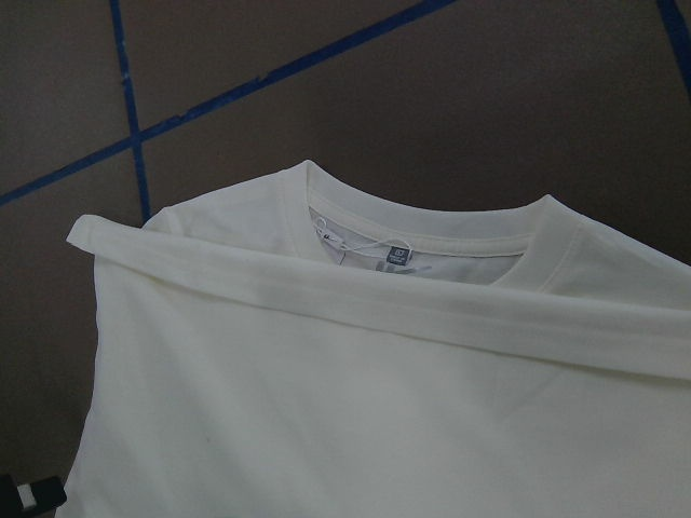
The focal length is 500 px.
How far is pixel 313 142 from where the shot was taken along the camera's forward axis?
1.178 ft

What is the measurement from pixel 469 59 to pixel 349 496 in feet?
0.968

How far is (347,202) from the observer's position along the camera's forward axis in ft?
1.129

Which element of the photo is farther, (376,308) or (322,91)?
(322,91)

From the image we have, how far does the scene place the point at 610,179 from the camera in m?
0.286

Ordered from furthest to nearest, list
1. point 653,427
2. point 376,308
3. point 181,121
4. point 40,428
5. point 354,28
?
point 40,428
point 181,121
point 354,28
point 376,308
point 653,427

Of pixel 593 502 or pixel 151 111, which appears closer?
pixel 593 502

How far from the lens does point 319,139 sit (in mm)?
358

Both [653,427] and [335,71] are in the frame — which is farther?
[335,71]

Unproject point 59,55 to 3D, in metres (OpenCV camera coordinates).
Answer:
(-0.271, -0.191, 0.470)

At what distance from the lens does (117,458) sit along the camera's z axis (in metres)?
0.398

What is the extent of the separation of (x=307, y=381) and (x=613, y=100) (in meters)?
0.259

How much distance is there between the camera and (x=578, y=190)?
0.959 ft

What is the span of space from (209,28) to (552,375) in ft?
1.180

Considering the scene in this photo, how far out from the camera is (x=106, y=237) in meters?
0.419

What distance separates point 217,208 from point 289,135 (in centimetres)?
7.9

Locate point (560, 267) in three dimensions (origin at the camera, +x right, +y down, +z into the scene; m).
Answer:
(0.125, 0.006, 0.292)

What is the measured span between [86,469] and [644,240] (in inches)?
17.36

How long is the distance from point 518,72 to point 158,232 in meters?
0.290

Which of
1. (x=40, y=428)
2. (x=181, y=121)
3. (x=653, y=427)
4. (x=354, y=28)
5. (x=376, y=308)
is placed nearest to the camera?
(x=653, y=427)

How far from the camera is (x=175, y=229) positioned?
0.395 meters

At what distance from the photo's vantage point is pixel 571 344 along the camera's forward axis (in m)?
0.286

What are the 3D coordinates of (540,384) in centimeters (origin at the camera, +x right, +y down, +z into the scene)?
(11.3, 7.4, 29.1)
